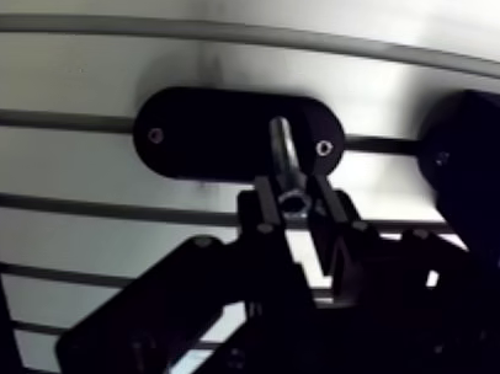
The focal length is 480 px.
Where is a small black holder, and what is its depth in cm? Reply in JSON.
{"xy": [201, 126], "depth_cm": 22.1}
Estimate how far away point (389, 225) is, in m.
0.26
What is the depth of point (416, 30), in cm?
21.5
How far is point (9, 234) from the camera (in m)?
0.26
